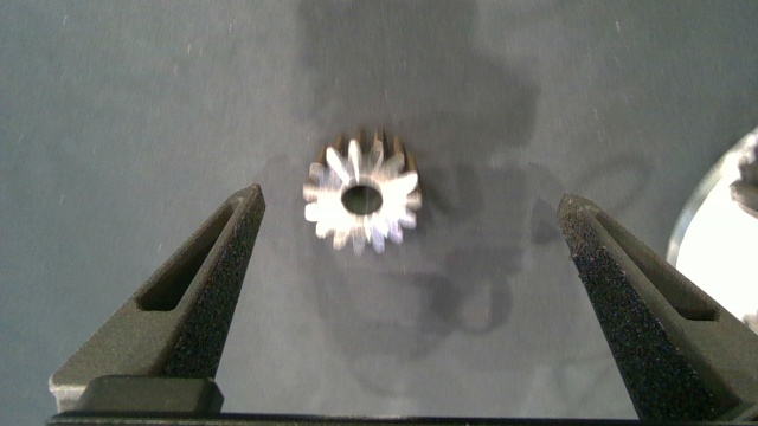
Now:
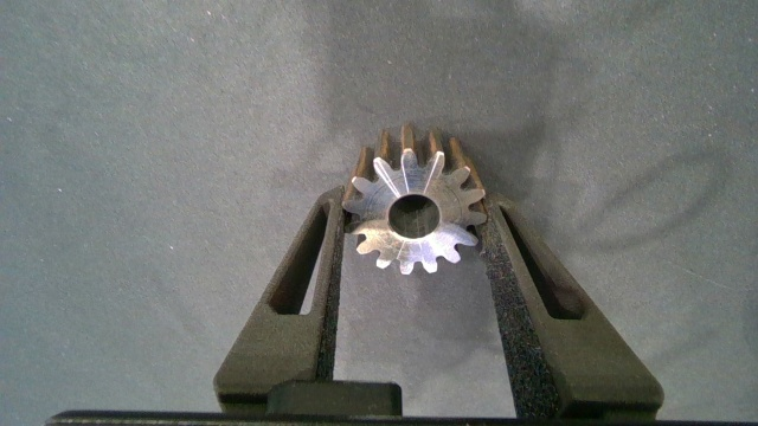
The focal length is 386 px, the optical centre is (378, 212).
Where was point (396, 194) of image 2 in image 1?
[344, 187]
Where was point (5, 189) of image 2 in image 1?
[13, 200]
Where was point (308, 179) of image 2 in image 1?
[276, 181]
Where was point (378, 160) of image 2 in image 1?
[328, 160]
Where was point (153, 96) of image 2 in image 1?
[143, 116]
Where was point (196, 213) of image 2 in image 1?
[181, 215]
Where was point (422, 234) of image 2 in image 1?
[367, 220]
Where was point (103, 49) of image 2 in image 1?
[101, 78]
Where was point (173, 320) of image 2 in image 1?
hidden
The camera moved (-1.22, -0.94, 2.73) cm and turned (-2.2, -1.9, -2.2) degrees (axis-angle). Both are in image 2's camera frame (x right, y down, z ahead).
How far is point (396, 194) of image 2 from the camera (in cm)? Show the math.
Same point in image 1: (344, 187)
Lens distortion: small
Without the rotation = (344, 187) rotated by (2.2, 1.9, 2.2) degrees = (358, 171)
Shift in x = 358 - 396 = -38 px
Pixels from centre = 358 - 378 = -20 px
Depth = (focal length × move right - pixels from centre × move ahead) / shift = (386 × (-1.22) - (-20) × 2.73) / (-38) = (-470.92 - (-54.6)) / (-38) = -416.32 / (-38) = 11.0 cm
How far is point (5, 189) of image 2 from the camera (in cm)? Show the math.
Same point in image 1: (13, 200)
Lens distortion: small
Without the rotation = (13, 200) rotated by (2.2, 1.9, 2.2) degrees = (37, 172)
Shift in x = 37 - 5 = 32 px
Pixels from centre = 37 - 378 = -341 px
Depth = (focal length × move right - pixels from centre × move ahead) / shift = (386 × (-1.22) - (-341) × 2.73) / 32 = (-470.92 - (-930.93)) / 32 = 460.01 / 32 = 14.4 cm
